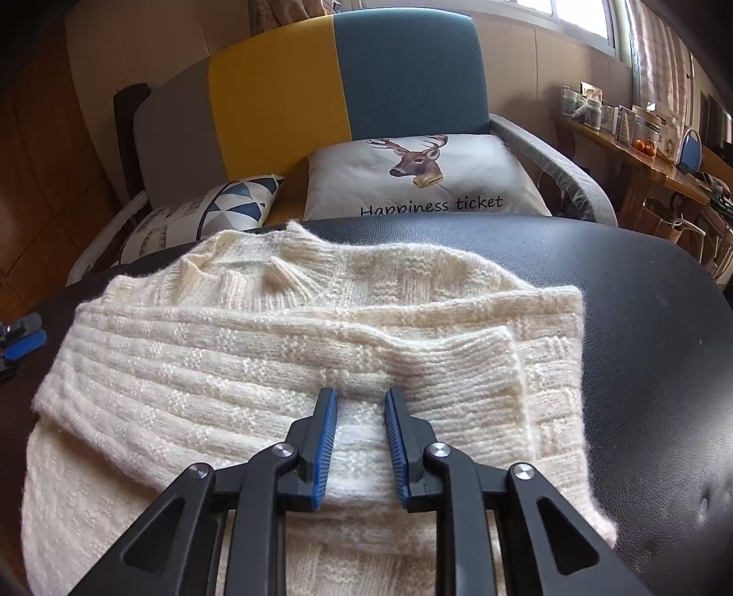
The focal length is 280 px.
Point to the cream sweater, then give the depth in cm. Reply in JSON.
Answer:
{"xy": [293, 349], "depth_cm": 14.7}

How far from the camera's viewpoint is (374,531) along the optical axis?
9.3 cm

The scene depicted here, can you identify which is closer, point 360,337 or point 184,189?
point 360,337

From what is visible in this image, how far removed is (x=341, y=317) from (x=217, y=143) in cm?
80.0

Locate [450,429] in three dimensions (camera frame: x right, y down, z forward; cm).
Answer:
(4.0, 4.8, 11.4)

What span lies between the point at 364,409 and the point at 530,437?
0.078 meters

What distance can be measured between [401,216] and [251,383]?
0.206 metres

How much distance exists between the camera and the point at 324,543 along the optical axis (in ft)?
0.302

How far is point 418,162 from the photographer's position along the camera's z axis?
0.491 metres

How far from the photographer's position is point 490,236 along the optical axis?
0.736ft

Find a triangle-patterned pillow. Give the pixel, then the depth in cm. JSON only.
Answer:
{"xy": [220, 206], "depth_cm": 55.2}

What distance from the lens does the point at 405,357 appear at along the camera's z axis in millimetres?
134

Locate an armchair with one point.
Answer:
[403,74]

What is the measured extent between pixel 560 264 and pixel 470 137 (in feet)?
1.665

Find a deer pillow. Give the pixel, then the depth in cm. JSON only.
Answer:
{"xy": [422, 179], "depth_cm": 48.3}

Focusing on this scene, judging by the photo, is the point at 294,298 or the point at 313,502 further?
the point at 294,298

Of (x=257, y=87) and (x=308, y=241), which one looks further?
(x=257, y=87)

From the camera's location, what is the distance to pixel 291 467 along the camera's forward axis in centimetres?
7.6

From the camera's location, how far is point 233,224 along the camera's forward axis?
535 mm

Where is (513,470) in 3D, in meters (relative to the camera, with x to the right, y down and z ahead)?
(0.045, 0.044, 0.066)

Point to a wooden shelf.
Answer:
(655, 169)

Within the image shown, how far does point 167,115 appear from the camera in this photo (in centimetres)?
54.7
